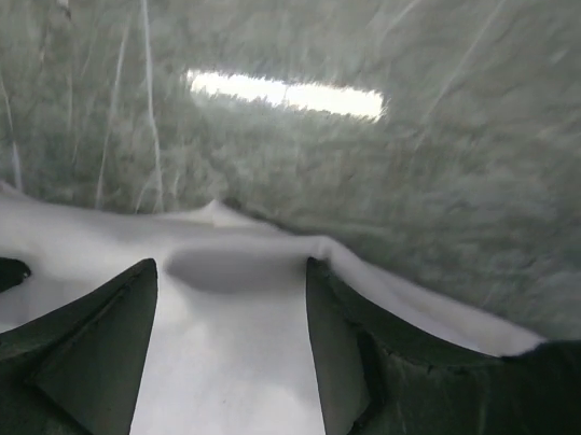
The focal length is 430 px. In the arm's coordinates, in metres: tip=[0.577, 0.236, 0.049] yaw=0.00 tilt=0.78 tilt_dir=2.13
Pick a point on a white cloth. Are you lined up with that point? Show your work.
White cloth: at (230, 406)
Spot straight below the gripper: (253, 254)
Offset right in the image ≈ -0.011 m
Offset up in the image ≈ -0.073 m
Image right, in the arm's axes = (cos(yaw), sin(yaw)) = (cos(0.00), sin(0.00)) = (1.000, 0.000)
Image up, in the arm's axes = (-sin(yaw), cos(yaw)) = (0.000, 1.000)
Move = offset right * image right + offset up * image up = -0.011 * (1.000, 0.000) + (-0.073) * (0.000, 1.000) = (-0.011, -0.073) m
Target = tip + move = (0.577, 0.236) + (-0.011, -0.073) = (0.566, 0.163) m
Length of the move = sqrt((-0.011)^2 + (-0.073)^2) = 0.074 m
Lined up (within 0.02 m)? 0.074 >= 0.02, so no
